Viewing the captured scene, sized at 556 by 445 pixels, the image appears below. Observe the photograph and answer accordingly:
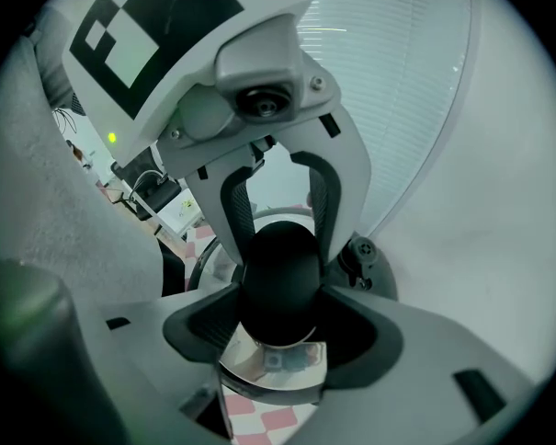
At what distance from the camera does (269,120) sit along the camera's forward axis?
6.5 cm

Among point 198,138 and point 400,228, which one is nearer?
point 198,138

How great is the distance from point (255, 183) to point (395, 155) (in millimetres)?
663

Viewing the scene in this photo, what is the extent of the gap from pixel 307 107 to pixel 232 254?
0.12m

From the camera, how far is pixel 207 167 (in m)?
0.09

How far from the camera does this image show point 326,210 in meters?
0.10

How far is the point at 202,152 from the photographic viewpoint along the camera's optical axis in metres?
0.08

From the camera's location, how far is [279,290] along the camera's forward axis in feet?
0.24

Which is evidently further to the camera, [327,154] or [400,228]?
[400,228]

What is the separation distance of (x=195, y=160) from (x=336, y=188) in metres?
0.10

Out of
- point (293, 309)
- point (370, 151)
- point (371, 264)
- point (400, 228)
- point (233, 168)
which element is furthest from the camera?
point (400, 228)

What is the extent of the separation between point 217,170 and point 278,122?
5.1 cm

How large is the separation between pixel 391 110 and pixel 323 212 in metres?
0.44

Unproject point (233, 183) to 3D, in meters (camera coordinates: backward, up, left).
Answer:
(-0.097, 0.029, 0.033)

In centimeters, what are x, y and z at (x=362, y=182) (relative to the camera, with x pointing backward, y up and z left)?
(-8.5, 2.8, -5.8)

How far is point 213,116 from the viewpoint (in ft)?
0.20

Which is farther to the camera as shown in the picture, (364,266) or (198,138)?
(364,266)

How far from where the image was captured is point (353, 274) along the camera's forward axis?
12.4 cm

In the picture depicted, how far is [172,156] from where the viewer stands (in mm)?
81

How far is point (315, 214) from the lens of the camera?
0.12 m

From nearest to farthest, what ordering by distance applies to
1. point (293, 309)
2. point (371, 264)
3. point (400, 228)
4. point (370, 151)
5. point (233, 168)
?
point (293, 309) < point (233, 168) < point (371, 264) < point (370, 151) < point (400, 228)

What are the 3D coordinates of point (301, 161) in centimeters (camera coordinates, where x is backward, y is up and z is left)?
(-8.7, 4.1, -1.6)

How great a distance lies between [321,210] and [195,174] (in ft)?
0.33
